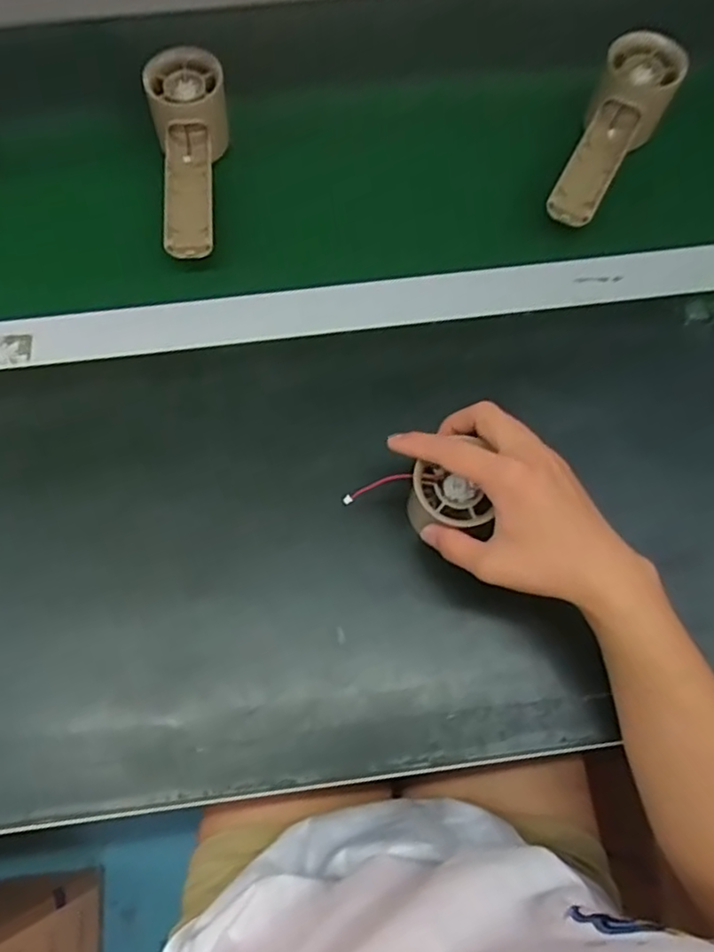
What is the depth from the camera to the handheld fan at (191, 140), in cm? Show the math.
Opposite edges: (179, 46), (206, 257)
Physical size across the view: about 15.9 cm
Size in pixels = sqrt((206 - 179)^2 + (257 - 46)^2) = 213 px
Focal length: about 670 px
Distance from the camera = focal length * physical size / size in pixels = 670 * 15.9 / 213 = 50.0 cm
